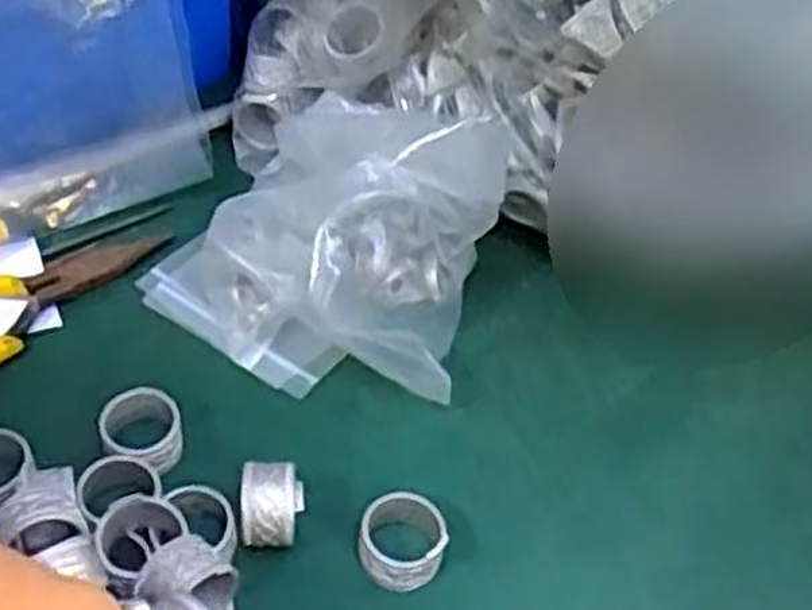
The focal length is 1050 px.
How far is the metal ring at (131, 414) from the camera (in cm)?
36.6
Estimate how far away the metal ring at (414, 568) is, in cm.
34.3
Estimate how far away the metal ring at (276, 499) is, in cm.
34.4
